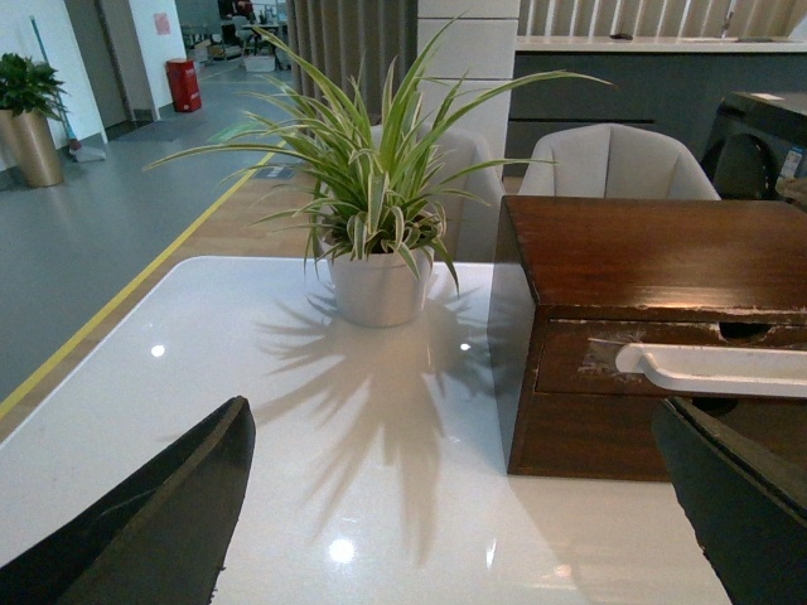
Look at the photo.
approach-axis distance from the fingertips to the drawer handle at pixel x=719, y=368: 25.6 cm
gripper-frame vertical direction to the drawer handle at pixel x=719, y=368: down
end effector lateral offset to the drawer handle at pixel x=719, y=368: right 25.4 cm
